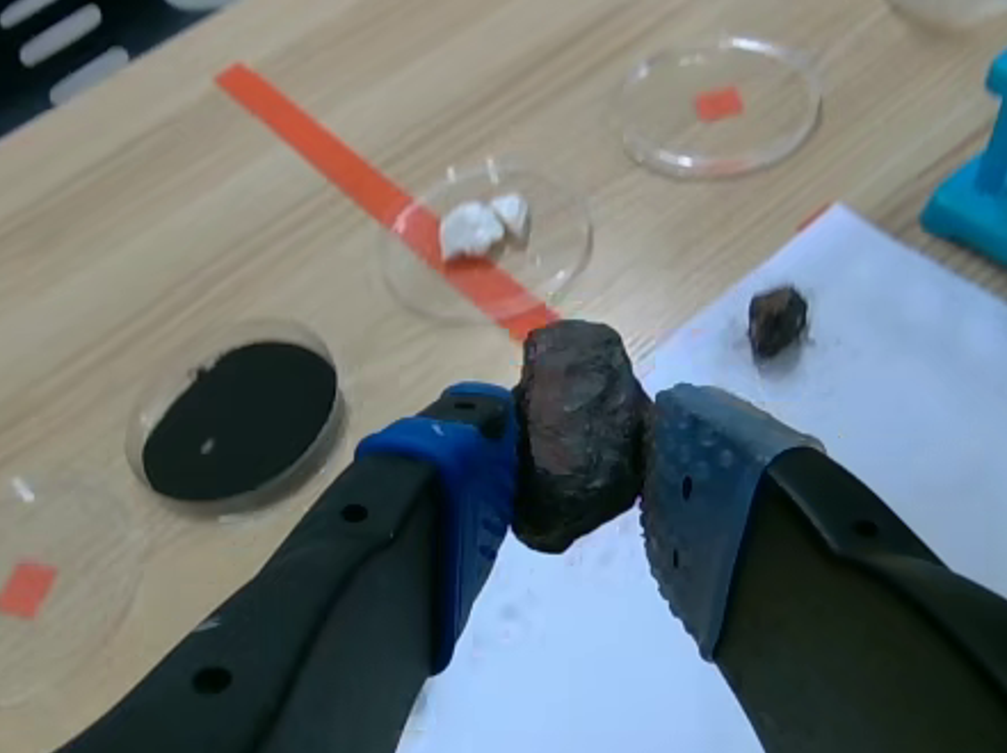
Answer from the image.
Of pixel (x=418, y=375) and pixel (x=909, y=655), pixel (x=418, y=375) is lower.
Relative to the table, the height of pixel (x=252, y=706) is 20.1 cm.
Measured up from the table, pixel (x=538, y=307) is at 0.0 cm.
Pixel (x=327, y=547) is 18.8 cm above the table.
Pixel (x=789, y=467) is 17.1 cm above the table.
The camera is 27.1 cm above the table.
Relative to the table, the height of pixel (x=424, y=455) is 17.5 cm.
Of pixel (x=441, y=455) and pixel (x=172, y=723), pixel (x=441, y=455) is lower.
